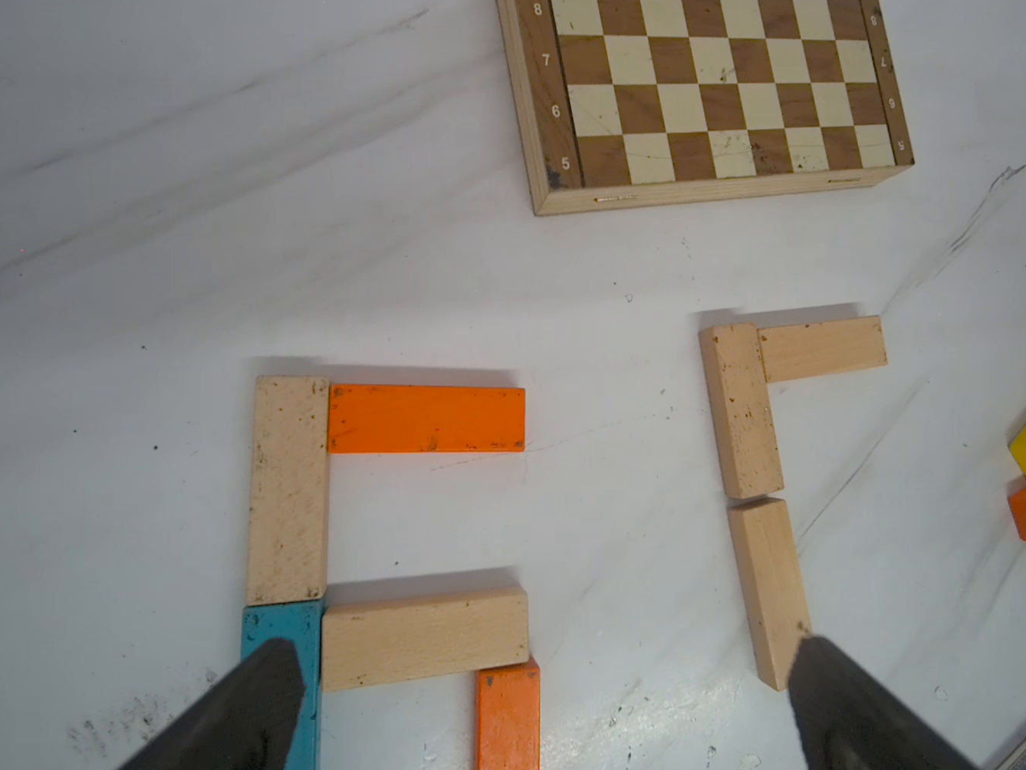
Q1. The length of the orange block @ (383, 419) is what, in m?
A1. 0.088

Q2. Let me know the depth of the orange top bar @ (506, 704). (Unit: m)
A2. 0.233

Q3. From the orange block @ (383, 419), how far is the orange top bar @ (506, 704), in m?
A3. 0.133

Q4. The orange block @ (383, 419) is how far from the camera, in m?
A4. 0.234

